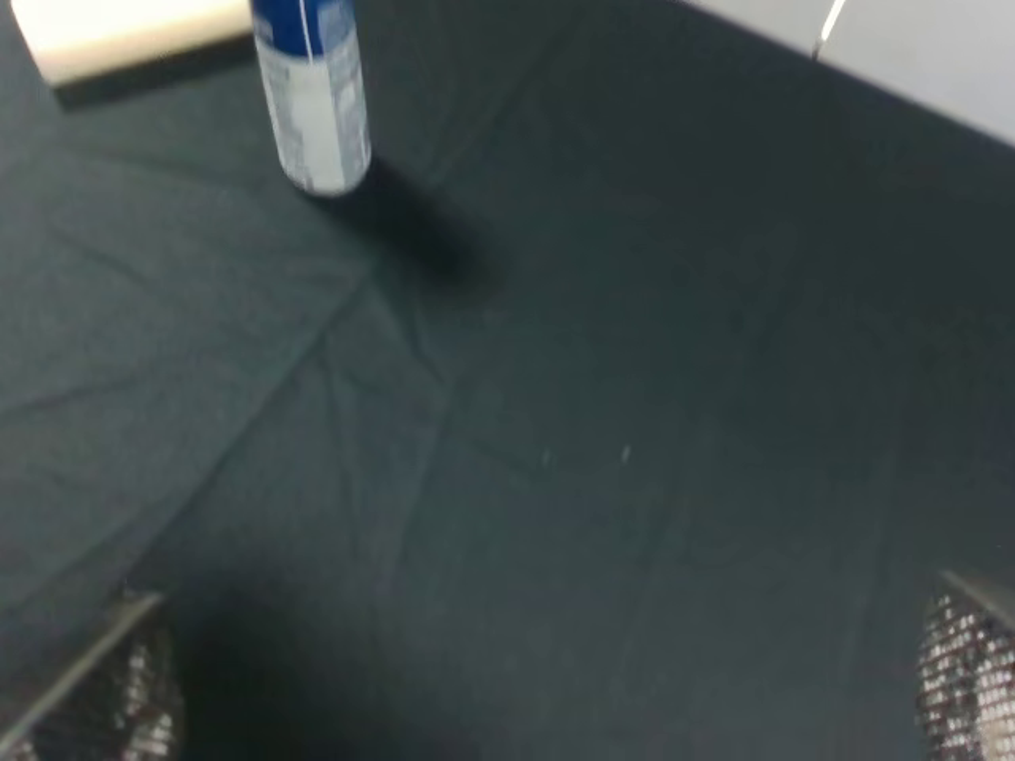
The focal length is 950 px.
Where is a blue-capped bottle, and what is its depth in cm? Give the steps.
Pixel: (311, 97)
Opposite edges: (267, 101), (363, 89)
Size in pixels = √((363 − 267)² + (101 − 89)²) = 97 px
Actual size ≈ 5.1 cm
Depth = focal length × actual size / size in pixels = 950 × 5.1 / 97 = 49.9 cm
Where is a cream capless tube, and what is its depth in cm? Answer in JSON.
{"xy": [121, 30], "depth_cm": 53.9}
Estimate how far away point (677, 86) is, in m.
0.62
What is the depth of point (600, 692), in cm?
43.5
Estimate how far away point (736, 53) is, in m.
0.64
